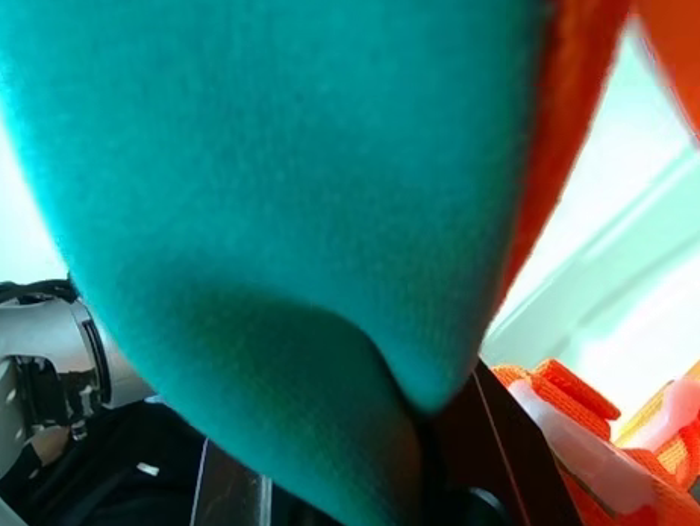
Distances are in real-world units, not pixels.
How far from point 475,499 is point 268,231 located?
33 mm

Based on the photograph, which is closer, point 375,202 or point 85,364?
point 375,202

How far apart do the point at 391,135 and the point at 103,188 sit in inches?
1.01

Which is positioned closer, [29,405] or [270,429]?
[270,429]

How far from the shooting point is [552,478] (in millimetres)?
67

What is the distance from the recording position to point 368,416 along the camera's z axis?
59 mm

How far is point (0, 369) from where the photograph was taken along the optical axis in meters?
0.25

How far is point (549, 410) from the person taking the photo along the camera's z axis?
126 millimetres

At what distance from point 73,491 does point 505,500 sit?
3.007ft

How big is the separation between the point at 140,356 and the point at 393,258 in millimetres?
26

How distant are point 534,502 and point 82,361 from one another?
0.25 metres

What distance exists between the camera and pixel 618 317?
16.85 inches

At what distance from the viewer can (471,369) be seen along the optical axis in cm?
6.4

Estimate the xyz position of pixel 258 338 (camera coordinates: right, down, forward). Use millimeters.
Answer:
(-9, 7, 56)

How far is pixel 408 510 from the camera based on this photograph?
0.201ft

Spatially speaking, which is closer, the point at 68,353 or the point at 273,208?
the point at 273,208

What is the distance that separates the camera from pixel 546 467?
68mm

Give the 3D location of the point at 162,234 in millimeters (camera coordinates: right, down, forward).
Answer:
(-17, -3, 53)

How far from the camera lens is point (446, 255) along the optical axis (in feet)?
0.18

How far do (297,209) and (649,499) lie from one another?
0.10 meters

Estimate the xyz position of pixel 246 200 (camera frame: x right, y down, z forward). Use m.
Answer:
(-0.009, -0.005, 0.051)
